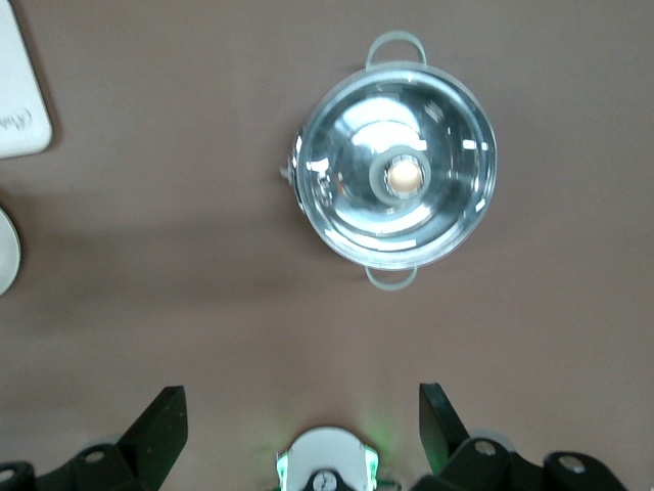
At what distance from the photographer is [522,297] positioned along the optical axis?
25.80 inches

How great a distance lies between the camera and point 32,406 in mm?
701

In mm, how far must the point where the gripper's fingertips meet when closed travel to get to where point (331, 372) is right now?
549

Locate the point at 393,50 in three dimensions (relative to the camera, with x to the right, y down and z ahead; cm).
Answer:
(9.1, -27.7, 55.5)

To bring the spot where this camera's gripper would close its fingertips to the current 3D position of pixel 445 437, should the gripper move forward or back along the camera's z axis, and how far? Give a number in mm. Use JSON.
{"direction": "back", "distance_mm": 49}

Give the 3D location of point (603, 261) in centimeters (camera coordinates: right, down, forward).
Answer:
(44.7, 2.3, 64.0)

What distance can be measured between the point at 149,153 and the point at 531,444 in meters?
0.836

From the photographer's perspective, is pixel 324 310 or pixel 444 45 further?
pixel 324 310

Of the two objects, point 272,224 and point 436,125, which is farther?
point 272,224

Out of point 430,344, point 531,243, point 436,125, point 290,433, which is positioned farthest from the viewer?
point 290,433

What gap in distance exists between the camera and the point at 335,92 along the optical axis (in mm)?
452

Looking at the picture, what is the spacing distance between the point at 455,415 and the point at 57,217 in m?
0.683

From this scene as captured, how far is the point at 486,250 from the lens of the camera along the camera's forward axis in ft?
2.079

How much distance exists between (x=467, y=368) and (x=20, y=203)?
777mm

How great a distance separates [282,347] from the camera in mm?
676

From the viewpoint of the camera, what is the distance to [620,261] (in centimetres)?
64.0

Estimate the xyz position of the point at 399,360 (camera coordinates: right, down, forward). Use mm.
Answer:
(120, 196, 684)

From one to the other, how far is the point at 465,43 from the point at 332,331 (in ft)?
1.585

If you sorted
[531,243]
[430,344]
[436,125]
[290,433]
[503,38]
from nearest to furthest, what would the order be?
[436,125] → [503,38] → [531,243] → [430,344] → [290,433]

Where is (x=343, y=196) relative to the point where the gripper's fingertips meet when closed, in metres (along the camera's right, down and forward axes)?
(0.030, -0.128, 0.376)

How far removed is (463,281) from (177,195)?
18.72 inches

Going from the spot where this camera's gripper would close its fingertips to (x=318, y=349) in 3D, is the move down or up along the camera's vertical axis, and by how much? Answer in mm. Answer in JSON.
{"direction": "down", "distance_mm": 115}

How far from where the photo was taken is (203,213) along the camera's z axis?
2.017ft

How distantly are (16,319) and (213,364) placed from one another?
0.334 metres

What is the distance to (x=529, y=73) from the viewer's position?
564 millimetres

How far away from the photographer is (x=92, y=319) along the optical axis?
659 mm

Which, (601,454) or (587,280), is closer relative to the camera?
(587,280)
